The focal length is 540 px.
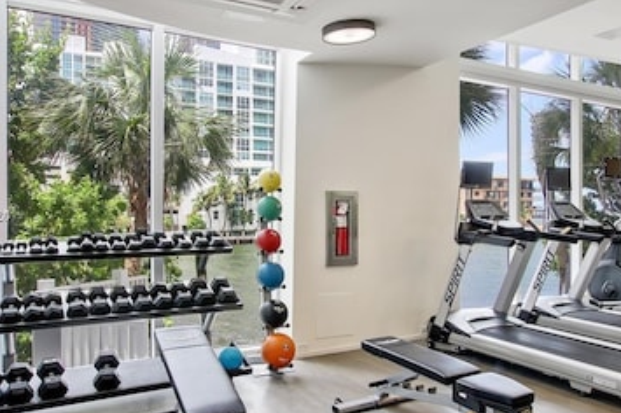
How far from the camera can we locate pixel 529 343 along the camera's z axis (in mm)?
4371

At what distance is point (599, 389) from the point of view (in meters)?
3.60

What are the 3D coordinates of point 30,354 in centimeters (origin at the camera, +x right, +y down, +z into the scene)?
(-210, 112, 418)

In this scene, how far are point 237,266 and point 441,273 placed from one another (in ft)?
7.14

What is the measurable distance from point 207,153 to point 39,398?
2360 mm

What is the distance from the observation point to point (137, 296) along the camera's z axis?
372 centimetres

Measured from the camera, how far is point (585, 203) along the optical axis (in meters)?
7.01

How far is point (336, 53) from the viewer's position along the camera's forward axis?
4.71 m

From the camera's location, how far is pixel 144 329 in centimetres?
446

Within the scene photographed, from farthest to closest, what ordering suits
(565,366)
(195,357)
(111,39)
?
(111,39)
(565,366)
(195,357)

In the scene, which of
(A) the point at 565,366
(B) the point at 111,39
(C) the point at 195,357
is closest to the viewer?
(C) the point at 195,357

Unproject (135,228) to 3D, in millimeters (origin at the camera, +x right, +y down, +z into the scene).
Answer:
(-1446, 187, 4577)

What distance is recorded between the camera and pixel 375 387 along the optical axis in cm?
375

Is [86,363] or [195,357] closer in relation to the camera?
[195,357]

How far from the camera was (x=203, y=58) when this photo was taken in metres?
4.87

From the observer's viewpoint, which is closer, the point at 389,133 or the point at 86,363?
the point at 86,363

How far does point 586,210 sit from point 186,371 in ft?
20.3

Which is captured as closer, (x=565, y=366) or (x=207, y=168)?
(x=565, y=366)

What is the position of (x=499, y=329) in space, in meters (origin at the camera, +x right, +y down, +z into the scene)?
(1.76, 1.15, 4.84)

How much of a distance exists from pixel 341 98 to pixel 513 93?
2.55 meters

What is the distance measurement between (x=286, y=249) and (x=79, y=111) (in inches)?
81.8

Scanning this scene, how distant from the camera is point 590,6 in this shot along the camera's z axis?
4568 millimetres

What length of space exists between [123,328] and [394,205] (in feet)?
8.93
